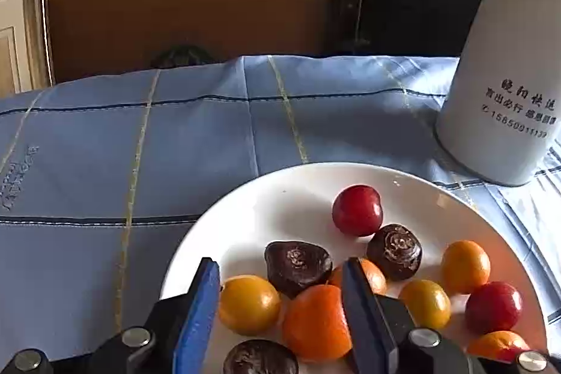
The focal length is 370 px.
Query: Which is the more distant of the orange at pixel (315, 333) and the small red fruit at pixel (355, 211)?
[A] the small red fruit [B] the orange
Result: [A] the small red fruit
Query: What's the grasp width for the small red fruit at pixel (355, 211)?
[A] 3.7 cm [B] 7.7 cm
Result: [A] 3.7 cm
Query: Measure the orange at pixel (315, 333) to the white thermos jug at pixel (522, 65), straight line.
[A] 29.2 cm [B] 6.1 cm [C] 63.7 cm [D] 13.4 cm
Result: [A] 29.2 cm
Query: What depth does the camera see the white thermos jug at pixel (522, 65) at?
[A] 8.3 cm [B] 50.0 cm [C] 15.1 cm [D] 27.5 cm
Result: [D] 27.5 cm
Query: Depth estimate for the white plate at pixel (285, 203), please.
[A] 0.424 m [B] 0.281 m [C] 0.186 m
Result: [B] 0.281 m
